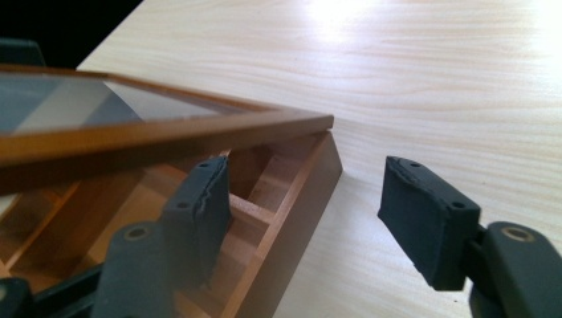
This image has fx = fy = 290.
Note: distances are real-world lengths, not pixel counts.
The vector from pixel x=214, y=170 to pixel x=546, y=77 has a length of 254 millimetres.
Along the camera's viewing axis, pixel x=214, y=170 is 92 millimetres out.
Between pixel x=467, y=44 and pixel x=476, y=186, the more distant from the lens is pixel x=467, y=44.
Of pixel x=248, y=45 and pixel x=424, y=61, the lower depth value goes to pixel x=424, y=61.
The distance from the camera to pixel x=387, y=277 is 179 millimetres.
